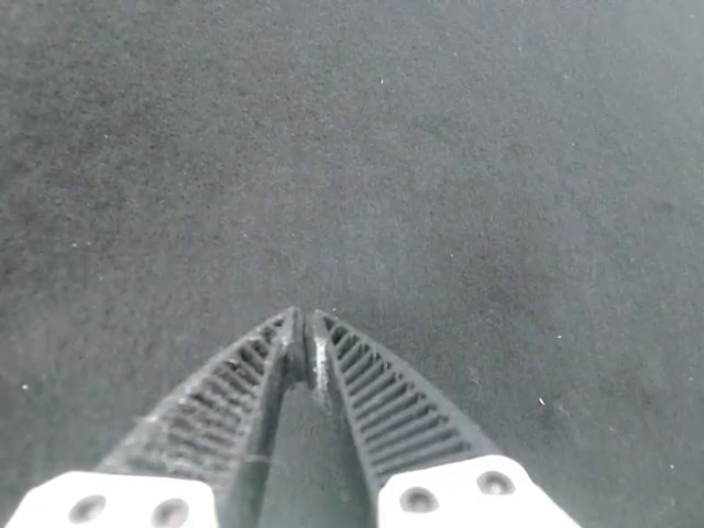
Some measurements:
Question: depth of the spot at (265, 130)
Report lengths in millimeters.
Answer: 192 millimeters

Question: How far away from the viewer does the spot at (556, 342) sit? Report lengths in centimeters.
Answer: 18.9 centimeters

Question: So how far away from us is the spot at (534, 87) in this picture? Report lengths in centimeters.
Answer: 23.7 centimeters

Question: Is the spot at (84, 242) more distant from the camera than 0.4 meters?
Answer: no

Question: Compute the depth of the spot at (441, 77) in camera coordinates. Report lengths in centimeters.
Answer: 22.5 centimeters

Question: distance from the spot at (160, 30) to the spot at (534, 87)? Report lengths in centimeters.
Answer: 16.7 centimeters

